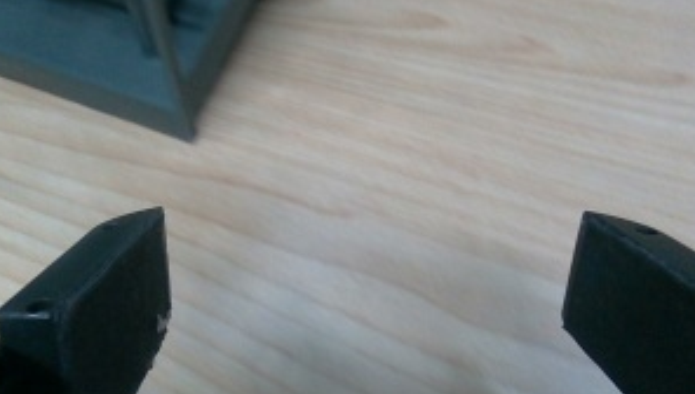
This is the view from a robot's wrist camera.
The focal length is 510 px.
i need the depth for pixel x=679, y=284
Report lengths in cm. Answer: 7.1
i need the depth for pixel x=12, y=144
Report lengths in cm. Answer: 15.7
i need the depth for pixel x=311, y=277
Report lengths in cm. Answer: 13.4
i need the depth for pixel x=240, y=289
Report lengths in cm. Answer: 13.1
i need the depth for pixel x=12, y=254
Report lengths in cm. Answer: 13.4
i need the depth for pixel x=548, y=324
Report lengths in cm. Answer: 12.9
